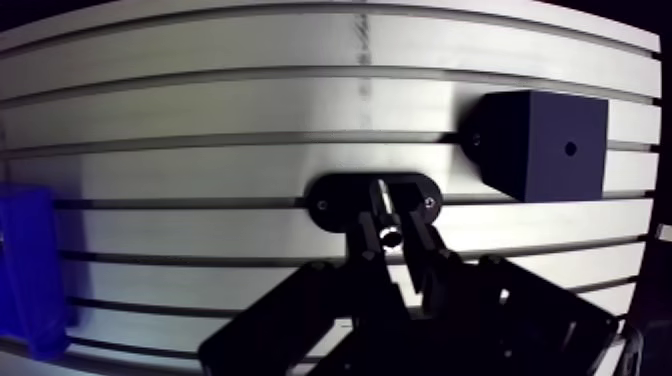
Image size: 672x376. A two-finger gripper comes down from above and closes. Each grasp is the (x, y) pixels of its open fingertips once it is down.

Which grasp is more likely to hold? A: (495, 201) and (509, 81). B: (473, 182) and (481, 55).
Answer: A

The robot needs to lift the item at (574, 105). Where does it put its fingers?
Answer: [[513, 203], [528, 83]]

